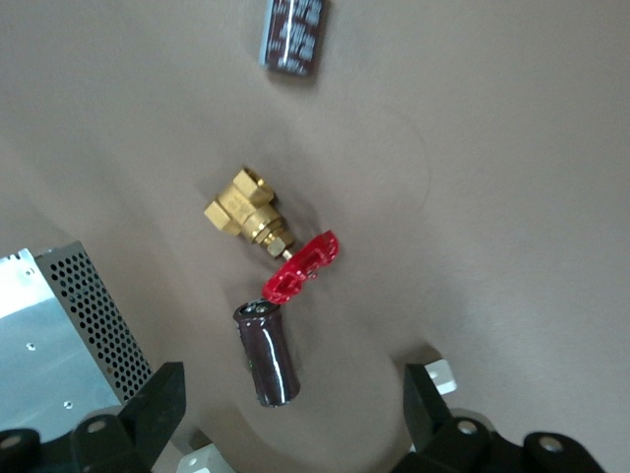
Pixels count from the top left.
In this image, the depth of point x=331, y=206 is roughly 9.1 inches.
Measured from the camera, point x=121, y=370 is 9.5 inches away.
The distance between the lens and point x=230, y=92 is 8.6 inches.
From the viewpoint of this photo, point x=448, y=45 is 8.2 inches away.
When point x=480, y=198 and point x=402, y=406 are compared by distance to the camera, the closer is point x=480, y=198.
From the lens, point x=175, y=197 is about 9.2 inches away.
